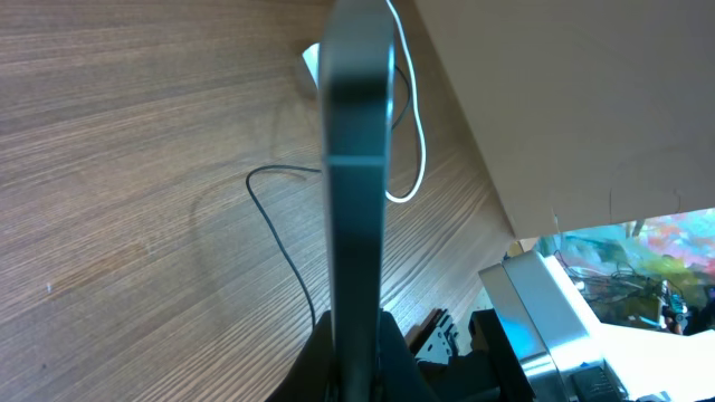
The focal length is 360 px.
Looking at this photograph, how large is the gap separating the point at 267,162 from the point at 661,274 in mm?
2456

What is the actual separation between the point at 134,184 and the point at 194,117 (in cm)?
11.3

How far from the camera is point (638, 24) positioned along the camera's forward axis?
2.057ft

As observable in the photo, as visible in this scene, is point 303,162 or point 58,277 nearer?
point 58,277

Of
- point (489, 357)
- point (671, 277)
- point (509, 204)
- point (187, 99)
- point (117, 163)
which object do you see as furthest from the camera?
point (671, 277)

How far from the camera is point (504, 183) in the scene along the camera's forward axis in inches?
35.87

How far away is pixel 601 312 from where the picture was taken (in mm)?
2243

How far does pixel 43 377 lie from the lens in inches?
12.50

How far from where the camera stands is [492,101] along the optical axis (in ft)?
2.77

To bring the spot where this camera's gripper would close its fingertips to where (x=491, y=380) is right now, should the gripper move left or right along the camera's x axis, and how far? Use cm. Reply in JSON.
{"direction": "right", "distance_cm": 5.9}

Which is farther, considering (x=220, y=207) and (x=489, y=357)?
(x=220, y=207)

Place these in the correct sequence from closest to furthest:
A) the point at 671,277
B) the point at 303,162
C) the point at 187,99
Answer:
the point at 187,99 → the point at 303,162 → the point at 671,277

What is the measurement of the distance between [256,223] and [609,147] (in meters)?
0.71

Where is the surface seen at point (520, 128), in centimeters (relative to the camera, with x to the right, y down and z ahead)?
(37.3, -17.0, 83.0)

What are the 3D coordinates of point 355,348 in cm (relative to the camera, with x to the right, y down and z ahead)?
(0.0, 2.8, 6.9)

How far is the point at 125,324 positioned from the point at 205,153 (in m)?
0.21

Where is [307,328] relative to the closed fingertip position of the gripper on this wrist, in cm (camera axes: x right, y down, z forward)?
(-6.8, 14.1, 40.3)

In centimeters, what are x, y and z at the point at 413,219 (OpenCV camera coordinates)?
(10.6, 3.2, 69.2)

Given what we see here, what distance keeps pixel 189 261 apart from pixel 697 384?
429 mm

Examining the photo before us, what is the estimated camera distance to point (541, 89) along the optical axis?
768mm

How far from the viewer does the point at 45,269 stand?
1.094ft

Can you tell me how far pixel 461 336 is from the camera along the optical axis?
0.71 metres

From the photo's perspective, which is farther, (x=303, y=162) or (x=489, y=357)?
(x=303, y=162)

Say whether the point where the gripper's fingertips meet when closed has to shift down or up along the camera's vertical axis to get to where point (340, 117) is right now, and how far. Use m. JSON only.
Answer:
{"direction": "up", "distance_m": 0.044}

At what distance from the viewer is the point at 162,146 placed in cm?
42.2

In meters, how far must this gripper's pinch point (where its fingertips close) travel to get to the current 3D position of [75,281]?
0.37

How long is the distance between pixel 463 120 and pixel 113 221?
2.492ft
